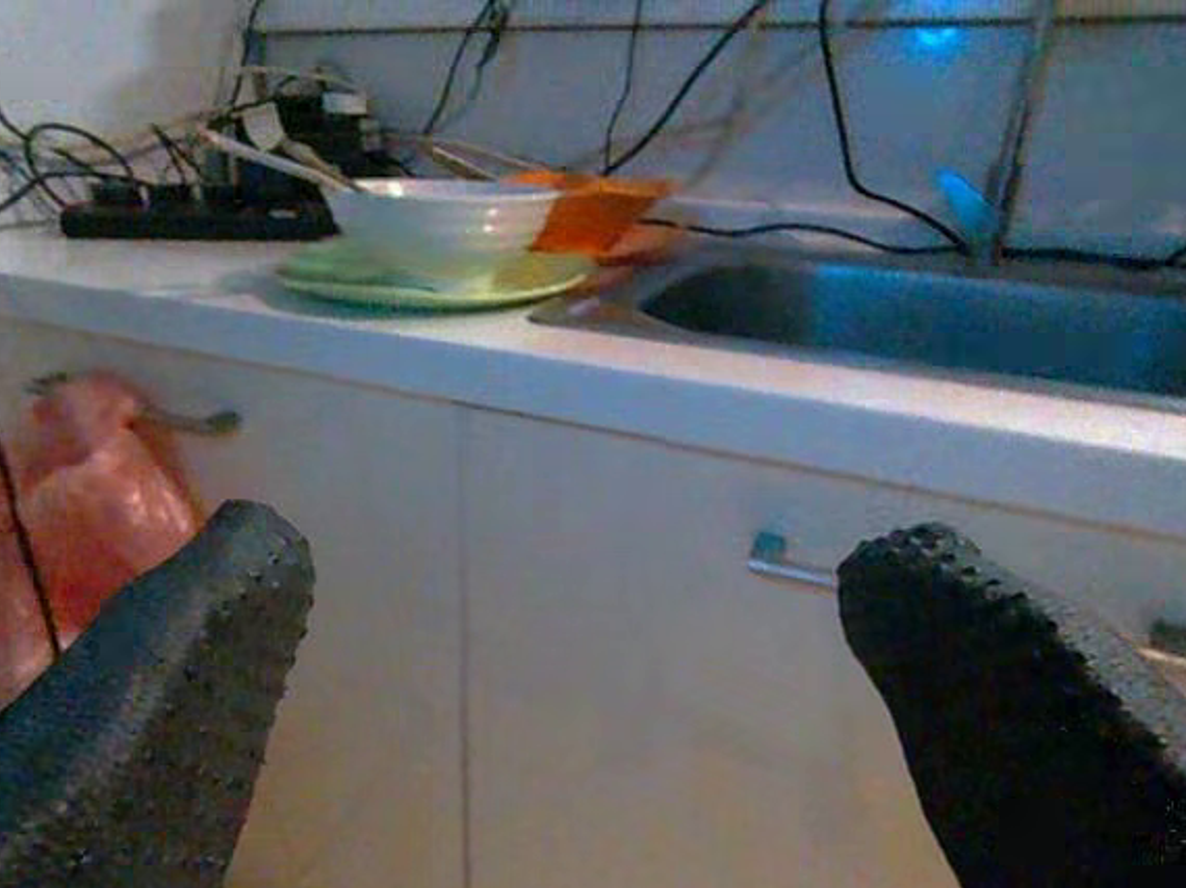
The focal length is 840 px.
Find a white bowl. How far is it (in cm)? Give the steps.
Location: (437, 229)
Edges: (342, 230), (539, 230)
Apparent size = 539 - 342 = 197 px
Actual size: about 12.9 cm
Depth = focal length * actual size / apparent size = 840 * 12.9 / 197 = 55.0 cm
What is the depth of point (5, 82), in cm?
82.3
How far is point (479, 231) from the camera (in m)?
0.525
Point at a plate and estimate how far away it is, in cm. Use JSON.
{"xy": [331, 269], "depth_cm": 58.1}
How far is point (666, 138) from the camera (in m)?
0.857
